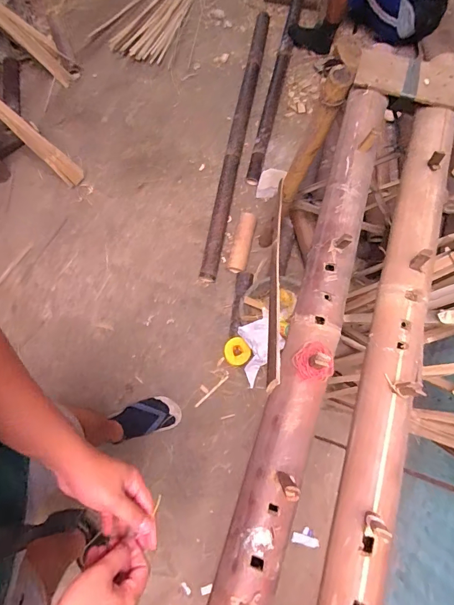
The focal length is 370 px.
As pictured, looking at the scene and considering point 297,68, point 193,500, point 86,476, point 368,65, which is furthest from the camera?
point 297,68

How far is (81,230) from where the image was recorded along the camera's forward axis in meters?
1.464

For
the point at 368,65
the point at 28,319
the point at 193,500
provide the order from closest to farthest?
1. the point at 368,65
2. the point at 193,500
3. the point at 28,319

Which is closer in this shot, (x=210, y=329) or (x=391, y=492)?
(x=391, y=492)

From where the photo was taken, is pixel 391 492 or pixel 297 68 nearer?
pixel 391 492

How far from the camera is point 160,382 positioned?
1.364 metres

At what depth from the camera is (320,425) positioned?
1.312 m

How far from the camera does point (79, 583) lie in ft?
1.477

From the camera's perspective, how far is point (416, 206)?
1.810 ft

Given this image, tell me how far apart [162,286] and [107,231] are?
32.2 cm

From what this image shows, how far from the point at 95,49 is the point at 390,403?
2221 millimetres

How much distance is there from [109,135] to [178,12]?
110.7cm

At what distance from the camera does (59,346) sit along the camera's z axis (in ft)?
4.497

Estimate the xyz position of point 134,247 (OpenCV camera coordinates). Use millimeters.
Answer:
(-371, -228, 1451)

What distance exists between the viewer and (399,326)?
506 millimetres

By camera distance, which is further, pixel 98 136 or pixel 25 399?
pixel 98 136

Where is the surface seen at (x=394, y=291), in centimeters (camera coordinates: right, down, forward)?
(23.5, -1.8, 51.8)

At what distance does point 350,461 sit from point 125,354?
1036 mm

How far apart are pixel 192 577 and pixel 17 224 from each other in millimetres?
1386

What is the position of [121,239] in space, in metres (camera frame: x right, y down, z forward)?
(-0.424, -0.260, 1.453)

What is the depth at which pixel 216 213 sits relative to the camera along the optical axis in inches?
59.13

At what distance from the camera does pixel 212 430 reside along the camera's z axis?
133.0 cm

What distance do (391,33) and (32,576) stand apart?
7.706 feet
